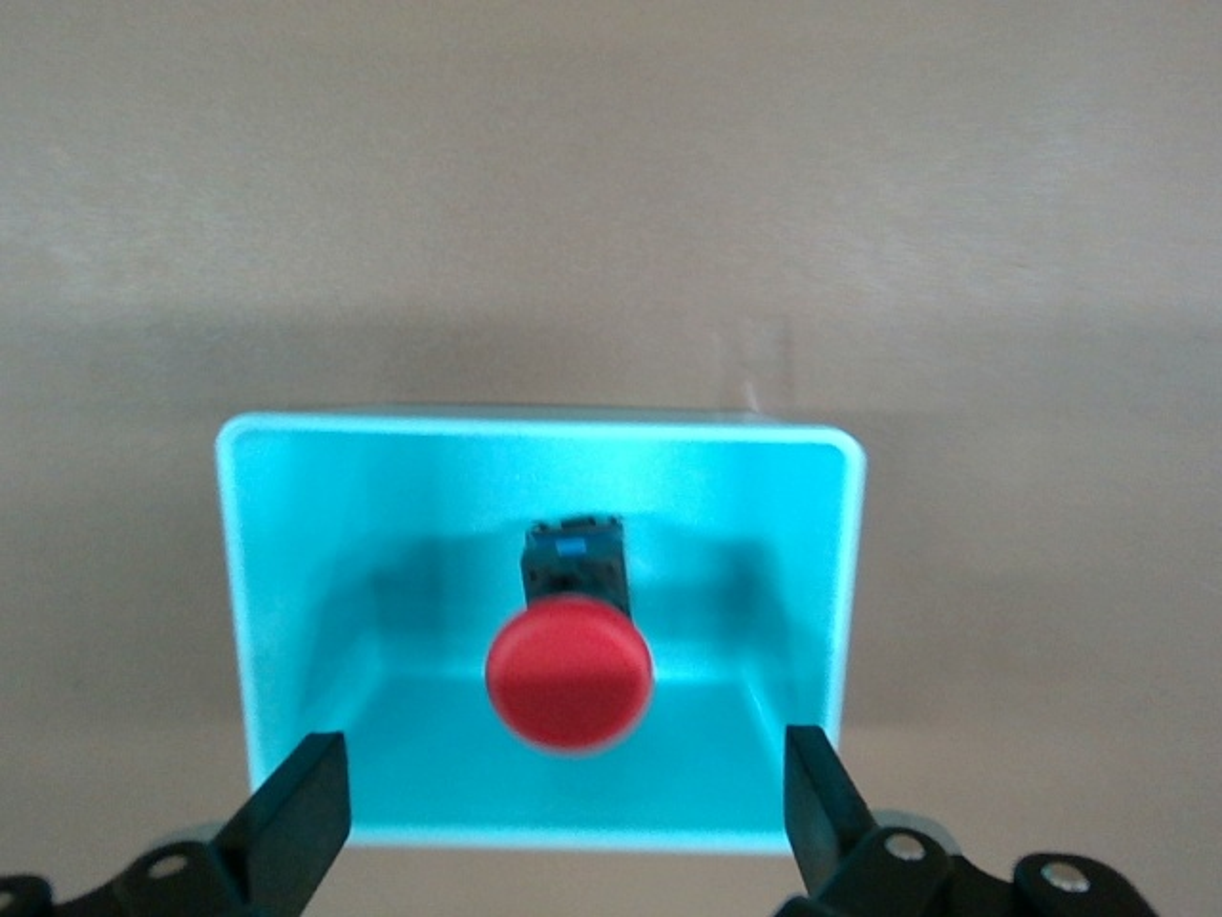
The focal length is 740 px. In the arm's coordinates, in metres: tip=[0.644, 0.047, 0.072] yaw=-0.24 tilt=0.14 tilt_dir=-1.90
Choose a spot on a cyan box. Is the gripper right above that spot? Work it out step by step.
Cyan box: at (258, 572)
Where the gripper would land: (574, 717)
Gap right in the image ≈ -0.074 m
Gap up in the image ≈ 0.036 m
Image right, in the arm's axes = (cos(yaw), sin(yaw)) = (cos(-0.24), sin(-0.24)) = (0.971, -0.238)
Image up, in the arm's axes = (-sin(yaw), cos(yaw)) = (0.238, 0.971)
Move = gap right × image right + gap up × image up = -0.074 × (0.971, -0.238) + 0.036 × (0.238, 0.971) = (-0.063, 0.053) m
Goal = tip + move = (0.644, 0.047) + (-0.063, 0.053) = (0.581, 0.100) m
Distance to move = √((-0.063)² + 0.053²) = 0.082 m
Lined up (within 0.02 m)? 0.082 ≥ 0.02, so no
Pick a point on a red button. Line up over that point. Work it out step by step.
Red button: at (568, 675)
Where the gripper would land: (574, 717)
Gap right in the image ≈ -0.001 m
Gap up in the image ≈ 0.011 m
Image right, in the arm's axes = (cos(yaw), sin(yaw)) = (cos(-0.24), sin(-0.24)) = (0.971, -0.238)
Image up, in the arm's axes = (-sin(yaw), cos(yaw)) = (0.238, 0.971)
Move = gap right × image right + gap up × image up = -0.001 × (0.971, -0.238) + 0.011 × (0.238, 0.971) = (0.002, 0.011) m
Goal = tip + move = (0.644, 0.047) + (0.002, 0.011) = (0.646, 0.058) m
Distance to move = √(0.002² + 0.011²) = 0.011 m
Lined up to begin with (within 0.02 m)? 0.011 < 0.02, so yes
